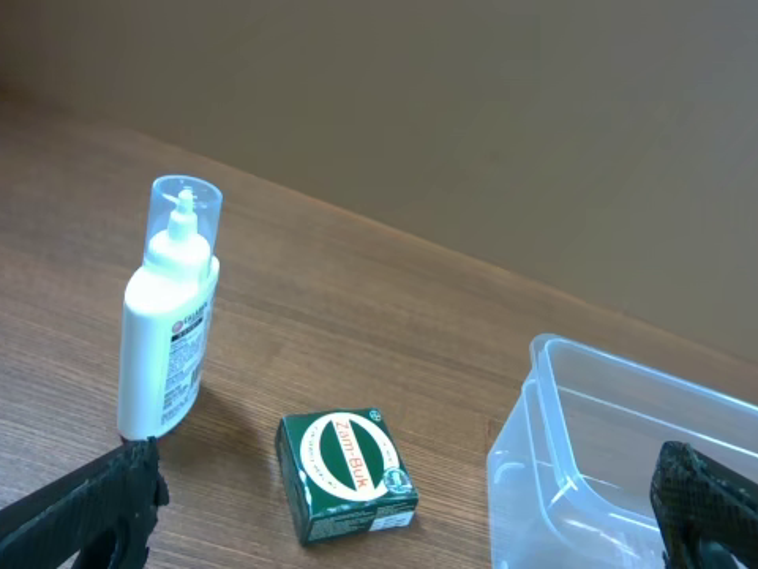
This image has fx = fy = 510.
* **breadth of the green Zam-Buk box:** 6 centimetres
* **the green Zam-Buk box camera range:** 26 centimetres
